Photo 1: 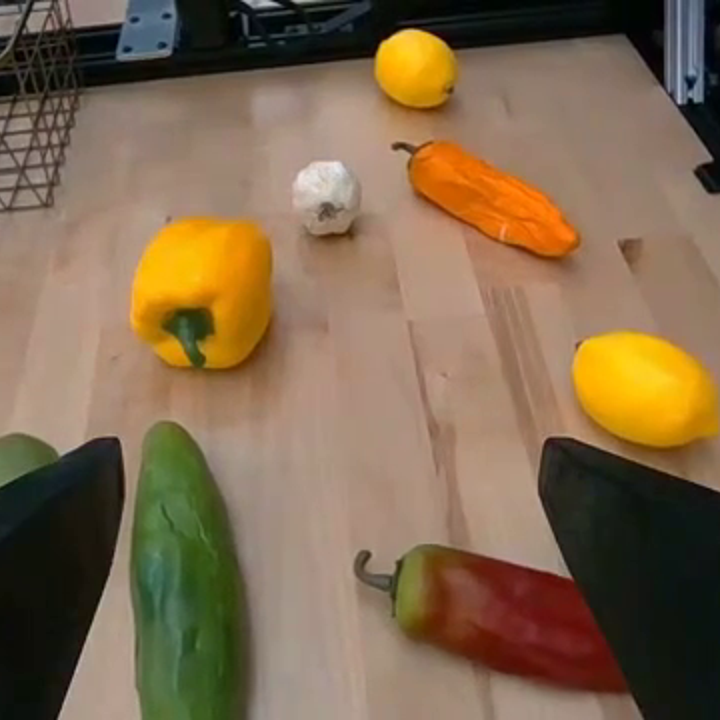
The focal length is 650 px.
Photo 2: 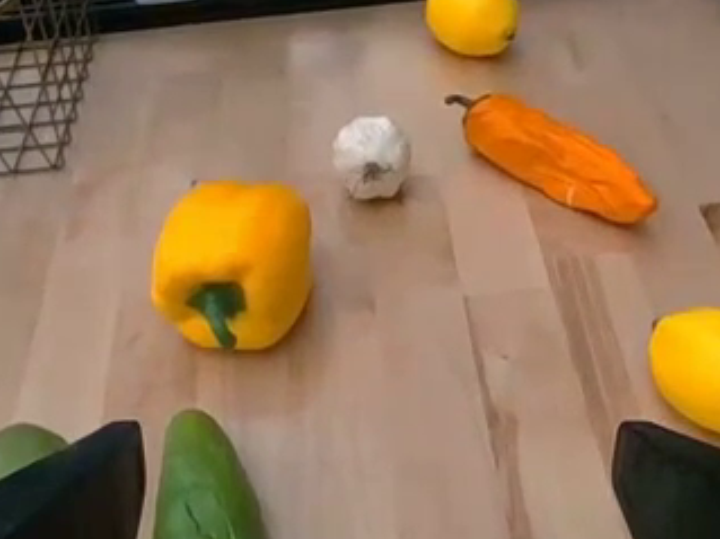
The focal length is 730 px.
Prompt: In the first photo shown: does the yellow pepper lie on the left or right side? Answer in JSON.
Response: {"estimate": "left"}

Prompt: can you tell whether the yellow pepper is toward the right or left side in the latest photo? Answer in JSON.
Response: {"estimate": "left"}

